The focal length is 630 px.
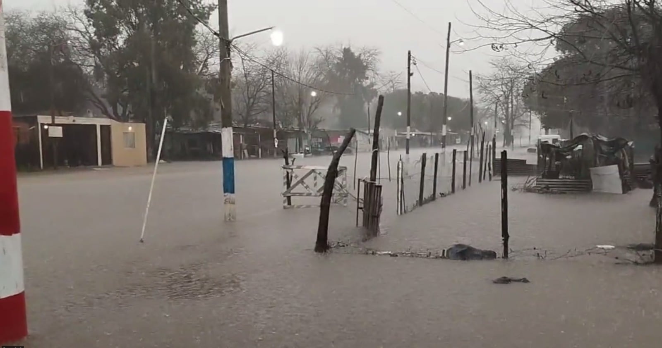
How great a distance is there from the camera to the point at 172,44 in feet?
162

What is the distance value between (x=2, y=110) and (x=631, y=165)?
864 inches

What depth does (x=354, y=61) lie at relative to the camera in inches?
2869

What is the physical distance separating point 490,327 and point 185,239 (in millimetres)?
6998

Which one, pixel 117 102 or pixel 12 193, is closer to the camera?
pixel 12 193

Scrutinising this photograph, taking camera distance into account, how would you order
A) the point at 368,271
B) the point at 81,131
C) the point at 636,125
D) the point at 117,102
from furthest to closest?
the point at 117,102
the point at 81,131
the point at 636,125
the point at 368,271

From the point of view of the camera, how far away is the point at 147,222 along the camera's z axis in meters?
13.6

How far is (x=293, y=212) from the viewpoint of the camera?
50.9 feet

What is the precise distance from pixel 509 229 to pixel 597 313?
6.39 meters

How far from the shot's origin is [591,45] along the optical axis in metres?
14.4

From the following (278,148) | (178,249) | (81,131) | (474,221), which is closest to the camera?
(178,249)

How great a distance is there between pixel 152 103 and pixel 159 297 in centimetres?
4376

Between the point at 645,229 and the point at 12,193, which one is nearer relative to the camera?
the point at 12,193

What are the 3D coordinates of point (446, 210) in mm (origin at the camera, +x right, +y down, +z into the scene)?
(2914, 912, 15977)

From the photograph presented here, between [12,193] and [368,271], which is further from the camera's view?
[368,271]

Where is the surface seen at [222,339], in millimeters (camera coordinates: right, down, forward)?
(-923, 1410, 5410)

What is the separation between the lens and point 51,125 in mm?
36875

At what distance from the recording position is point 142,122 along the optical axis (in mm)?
47469

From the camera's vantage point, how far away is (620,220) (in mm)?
13445

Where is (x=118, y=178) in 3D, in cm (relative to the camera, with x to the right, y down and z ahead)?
(-973, 22, 2905)

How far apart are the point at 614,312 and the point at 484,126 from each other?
233 feet

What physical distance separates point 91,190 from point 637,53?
1845cm

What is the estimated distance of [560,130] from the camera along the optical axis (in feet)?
200
